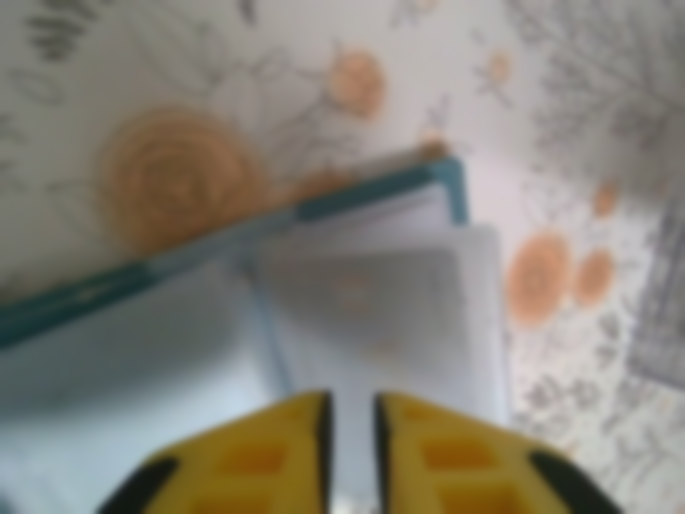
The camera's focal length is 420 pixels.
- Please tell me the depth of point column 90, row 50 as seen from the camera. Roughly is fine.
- 90 millimetres, roughly.
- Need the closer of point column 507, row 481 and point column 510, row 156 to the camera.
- I'd say point column 507, row 481.
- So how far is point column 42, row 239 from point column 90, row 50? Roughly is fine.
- It comes to 43 millimetres.
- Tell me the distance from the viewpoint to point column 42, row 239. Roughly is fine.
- Its depth is about 93 millimetres.
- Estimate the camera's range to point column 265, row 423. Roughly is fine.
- 74 millimetres.
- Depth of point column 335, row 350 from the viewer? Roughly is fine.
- Roughly 118 millimetres.
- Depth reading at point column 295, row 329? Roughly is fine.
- 117 millimetres.
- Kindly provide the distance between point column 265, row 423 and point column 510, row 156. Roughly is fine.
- That's roughly 131 millimetres.
